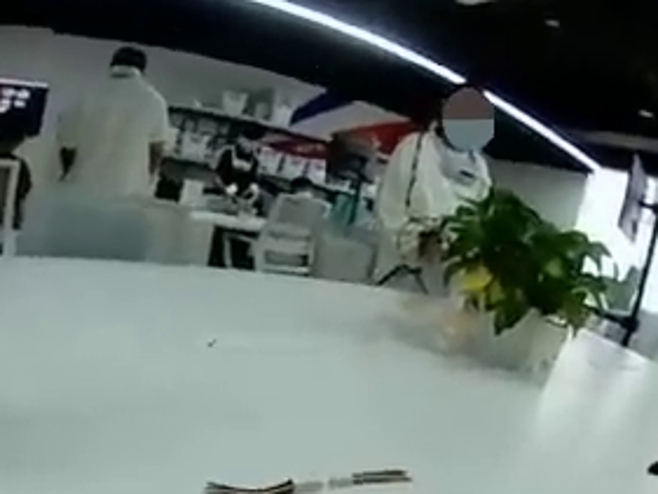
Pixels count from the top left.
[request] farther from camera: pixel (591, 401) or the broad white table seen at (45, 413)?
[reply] Pixel (591, 401).
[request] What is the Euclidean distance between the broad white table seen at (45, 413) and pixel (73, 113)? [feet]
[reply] 8.4 feet.
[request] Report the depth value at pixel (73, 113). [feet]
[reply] 8.1 feet.
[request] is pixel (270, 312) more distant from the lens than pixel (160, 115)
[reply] No.
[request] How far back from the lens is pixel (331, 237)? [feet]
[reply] 11.0 feet.
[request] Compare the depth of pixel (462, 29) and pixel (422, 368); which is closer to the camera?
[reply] Pixel (422, 368).
